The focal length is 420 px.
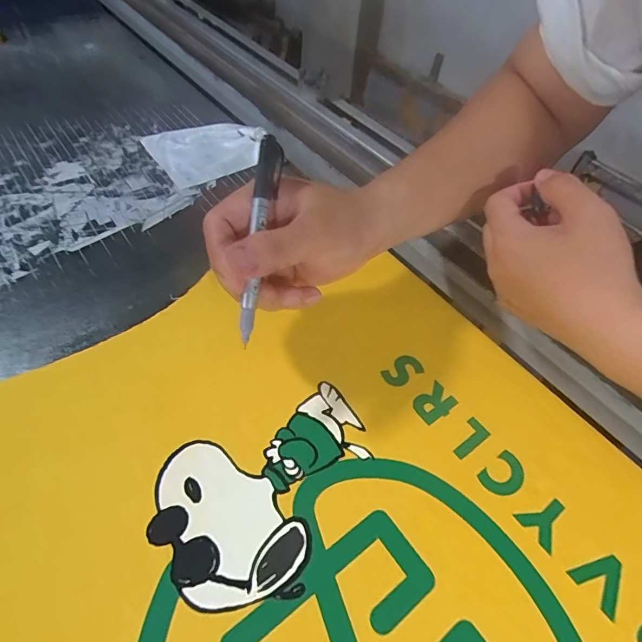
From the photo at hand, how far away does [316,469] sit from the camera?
27.0cm

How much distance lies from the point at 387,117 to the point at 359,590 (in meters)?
1.42

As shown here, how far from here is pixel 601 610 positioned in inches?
9.18

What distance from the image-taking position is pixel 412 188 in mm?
316

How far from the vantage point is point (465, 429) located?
11.66 inches

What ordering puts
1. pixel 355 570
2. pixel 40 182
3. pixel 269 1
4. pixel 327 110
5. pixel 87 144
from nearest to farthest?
1. pixel 355 570
2. pixel 40 182
3. pixel 87 144
4. pixel 327 110
5. pixel 269 1

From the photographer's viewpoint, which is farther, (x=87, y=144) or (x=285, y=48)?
(x=285, y=48)

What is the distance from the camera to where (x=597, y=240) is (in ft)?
0.88

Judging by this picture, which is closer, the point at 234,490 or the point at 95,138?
the point at 234,490

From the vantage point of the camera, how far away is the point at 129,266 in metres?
0.38

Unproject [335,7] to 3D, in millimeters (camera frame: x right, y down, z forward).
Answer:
(49, -1073, 1447)

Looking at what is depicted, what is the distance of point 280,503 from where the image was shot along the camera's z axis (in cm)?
25.6

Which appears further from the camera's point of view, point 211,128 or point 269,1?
point 269,1

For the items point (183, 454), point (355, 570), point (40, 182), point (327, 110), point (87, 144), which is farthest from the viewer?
point (327, 110)

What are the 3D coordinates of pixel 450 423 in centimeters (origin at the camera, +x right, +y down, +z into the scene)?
(9.1, 7.2, 29.8)

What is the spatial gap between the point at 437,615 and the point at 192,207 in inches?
15.60

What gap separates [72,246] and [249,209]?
21.3 cm

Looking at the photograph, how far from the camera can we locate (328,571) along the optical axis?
23.4 cm

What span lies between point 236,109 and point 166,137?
117mm

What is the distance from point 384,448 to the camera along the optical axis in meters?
0.28

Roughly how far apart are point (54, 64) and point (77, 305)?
49.7 centimetres

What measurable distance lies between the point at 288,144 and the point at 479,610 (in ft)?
1.69

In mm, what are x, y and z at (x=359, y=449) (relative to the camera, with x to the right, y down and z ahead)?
(26, 85, 280)
